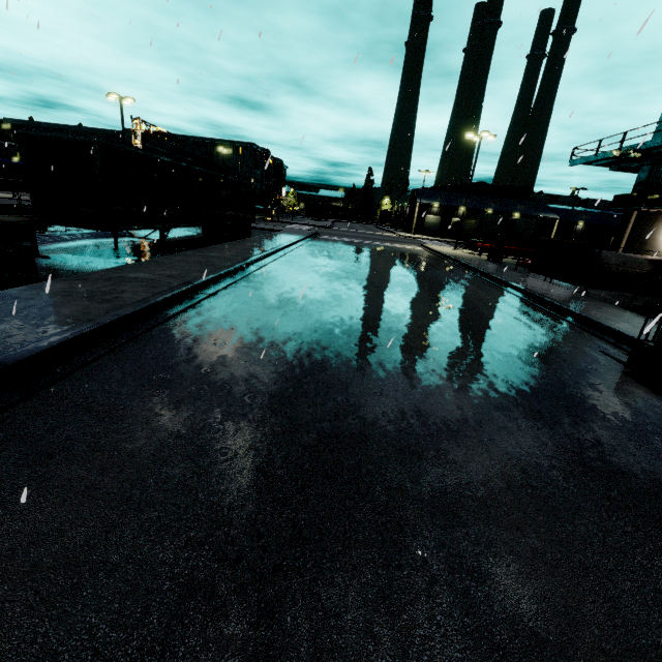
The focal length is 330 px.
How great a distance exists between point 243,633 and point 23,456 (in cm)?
265

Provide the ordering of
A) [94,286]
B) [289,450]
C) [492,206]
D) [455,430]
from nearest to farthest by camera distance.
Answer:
[289,450]
[455,430]
[94,286]
[492,206]

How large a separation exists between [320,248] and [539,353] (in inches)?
682

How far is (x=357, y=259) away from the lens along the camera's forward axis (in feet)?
64.3

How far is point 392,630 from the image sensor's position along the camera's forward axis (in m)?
2.10

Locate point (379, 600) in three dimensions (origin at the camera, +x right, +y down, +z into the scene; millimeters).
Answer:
(327, 1833, 2252)

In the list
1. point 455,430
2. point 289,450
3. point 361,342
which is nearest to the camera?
point 289,450

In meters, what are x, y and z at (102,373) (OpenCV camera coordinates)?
(-3.15, 0.59, 4.57)

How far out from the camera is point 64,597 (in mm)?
2070

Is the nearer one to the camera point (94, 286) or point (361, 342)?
point (361, 342)

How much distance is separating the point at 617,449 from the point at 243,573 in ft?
15.3

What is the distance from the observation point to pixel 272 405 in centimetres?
429

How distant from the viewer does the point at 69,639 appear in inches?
74.1

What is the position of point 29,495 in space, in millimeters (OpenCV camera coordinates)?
(-2461, 1346, 2701)

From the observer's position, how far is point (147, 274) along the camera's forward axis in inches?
360

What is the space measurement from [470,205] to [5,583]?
6526 cm

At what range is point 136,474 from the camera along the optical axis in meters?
3.03

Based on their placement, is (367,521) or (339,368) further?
(339,368)

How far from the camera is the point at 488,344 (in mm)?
7531

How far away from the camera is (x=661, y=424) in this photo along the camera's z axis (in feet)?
16.3

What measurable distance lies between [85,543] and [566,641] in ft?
11.0

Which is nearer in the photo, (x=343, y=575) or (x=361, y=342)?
(x=343, y=575)

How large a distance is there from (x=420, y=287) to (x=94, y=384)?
11.5 meters
